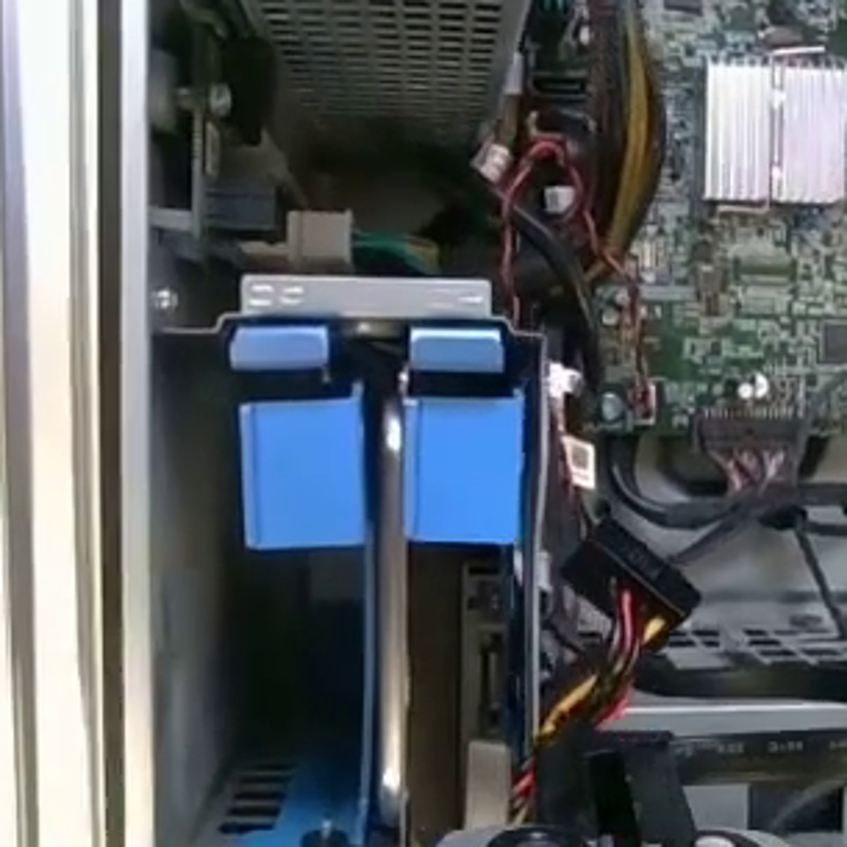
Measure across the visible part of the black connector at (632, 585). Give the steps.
Physical span: about 2.2 cm
Edge pixels: (581, 542), (677, 623)
Apparent span = sqrt((677 - 581)^2 + (623 - 542)^2) = 126 px
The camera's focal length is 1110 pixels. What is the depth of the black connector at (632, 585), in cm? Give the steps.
Distance from the camera = focal length * physical span / apparent span = 1110 * 2.2 / 126 = 19.4 cm
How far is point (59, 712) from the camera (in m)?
0.344
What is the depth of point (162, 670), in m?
0.212
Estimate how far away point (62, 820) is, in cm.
34.6
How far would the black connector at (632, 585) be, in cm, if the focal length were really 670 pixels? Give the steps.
Distance from the camera = focal length * physical span / apparent span = 670 * 2.2 / 126 = 11.7 cm
